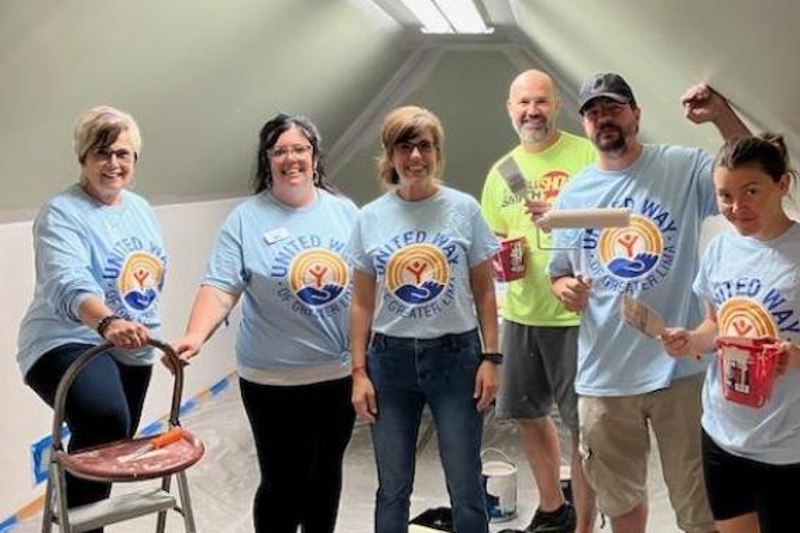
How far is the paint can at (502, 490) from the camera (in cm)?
299.0
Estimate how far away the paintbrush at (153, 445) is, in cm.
199.4
